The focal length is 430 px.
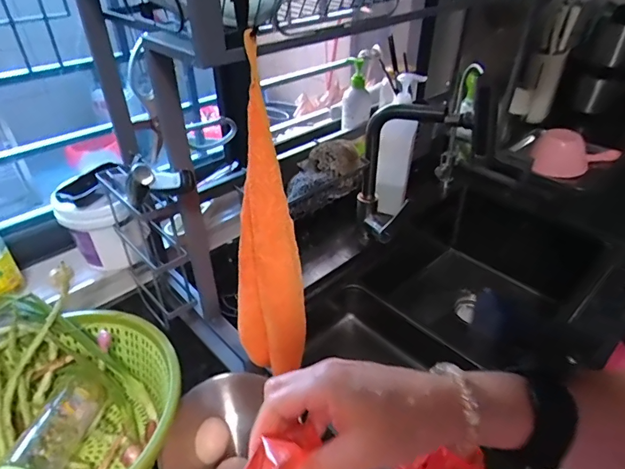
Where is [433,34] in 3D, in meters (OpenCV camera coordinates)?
(0.310, -0.512, 1.097)

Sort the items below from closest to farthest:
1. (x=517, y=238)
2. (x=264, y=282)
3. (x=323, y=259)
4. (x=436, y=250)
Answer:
(x=264, y=282), (x=323, y=259), (x=517, y=238), (x=436, y=250)

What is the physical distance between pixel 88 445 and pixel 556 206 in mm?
1142

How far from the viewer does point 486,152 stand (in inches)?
27.54

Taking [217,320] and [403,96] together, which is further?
[403,96]

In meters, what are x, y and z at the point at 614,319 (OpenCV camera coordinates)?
(0.524, 0.148, 0.743)

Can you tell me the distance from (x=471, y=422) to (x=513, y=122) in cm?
124.7

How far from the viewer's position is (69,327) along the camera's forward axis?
1.909 feet

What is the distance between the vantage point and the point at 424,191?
1.15 metres

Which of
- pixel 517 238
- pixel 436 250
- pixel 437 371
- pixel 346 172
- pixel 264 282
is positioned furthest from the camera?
pixel 436 250

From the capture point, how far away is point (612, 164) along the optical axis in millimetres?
1190

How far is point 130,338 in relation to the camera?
0.61m

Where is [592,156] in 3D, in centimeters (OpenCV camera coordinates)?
(76.5, -21.4, 117.0)

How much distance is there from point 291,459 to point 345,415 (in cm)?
4.1

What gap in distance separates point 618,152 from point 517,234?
1.387ft

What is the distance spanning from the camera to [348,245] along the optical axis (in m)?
0.99

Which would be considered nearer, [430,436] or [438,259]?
[430,436]

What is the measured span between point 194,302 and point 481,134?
0.53m

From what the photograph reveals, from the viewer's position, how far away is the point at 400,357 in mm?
821

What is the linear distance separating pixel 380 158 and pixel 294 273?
45.7 cm

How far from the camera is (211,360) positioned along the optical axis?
2.220ft

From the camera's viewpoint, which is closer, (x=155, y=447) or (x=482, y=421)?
(x=482, y=421)

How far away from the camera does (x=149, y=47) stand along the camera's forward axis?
1.265 feet
